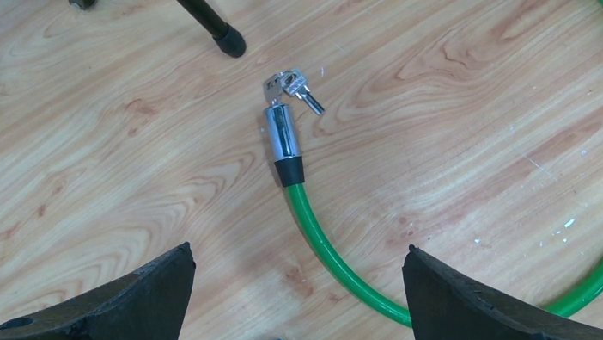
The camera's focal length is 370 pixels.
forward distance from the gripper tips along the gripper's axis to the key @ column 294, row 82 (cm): 17.5
